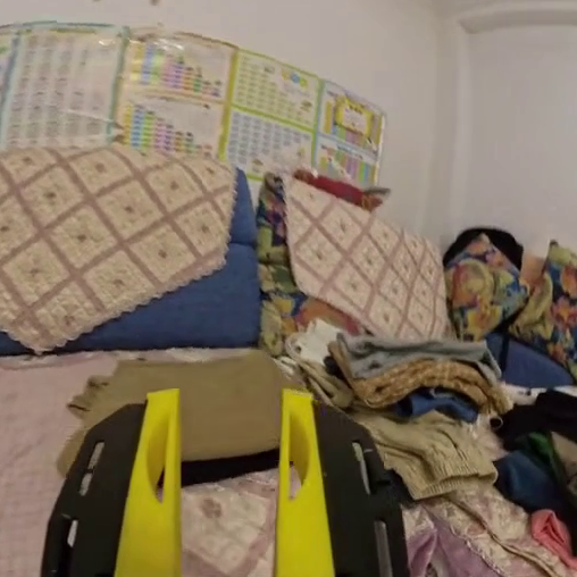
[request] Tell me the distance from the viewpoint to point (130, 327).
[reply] Its depth is about 83.5 centimetres.
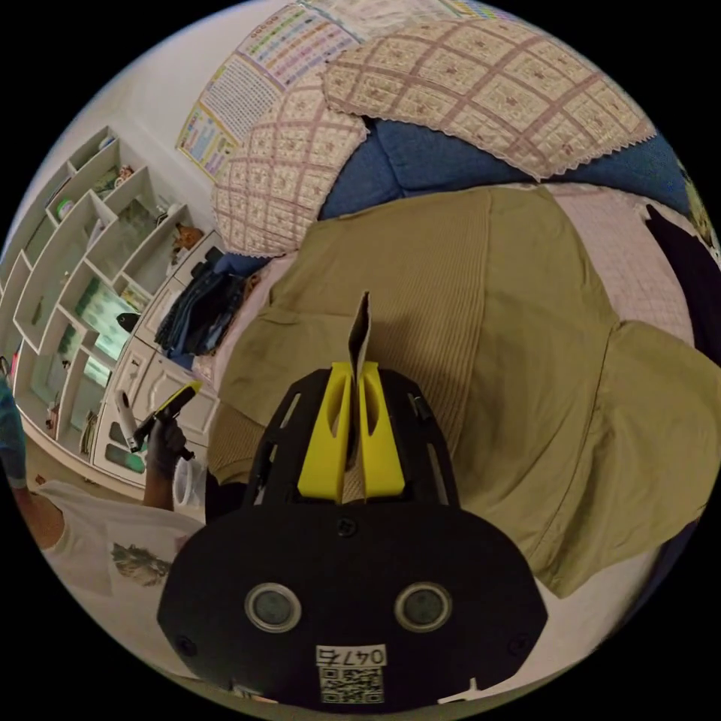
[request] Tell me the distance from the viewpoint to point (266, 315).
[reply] Its depth is about 56.1 centimetres.
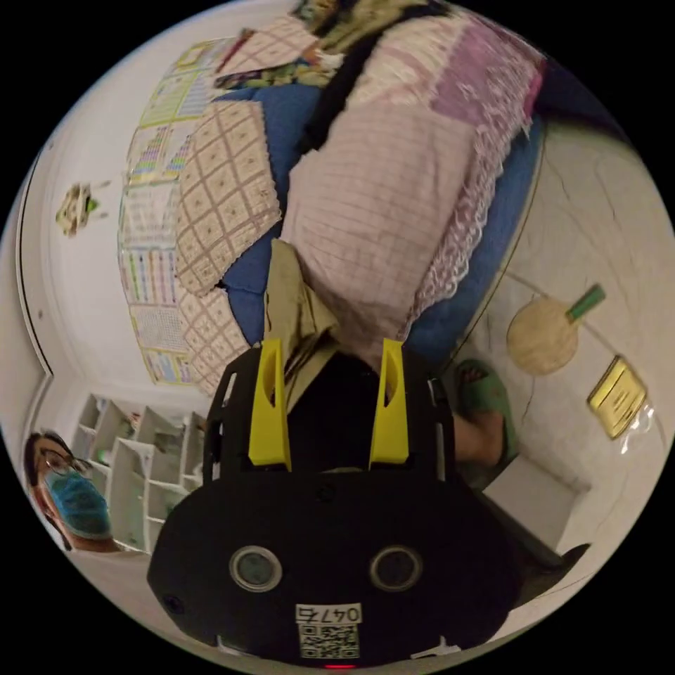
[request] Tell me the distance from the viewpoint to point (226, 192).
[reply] Its depth is about 64.4 centimetres.
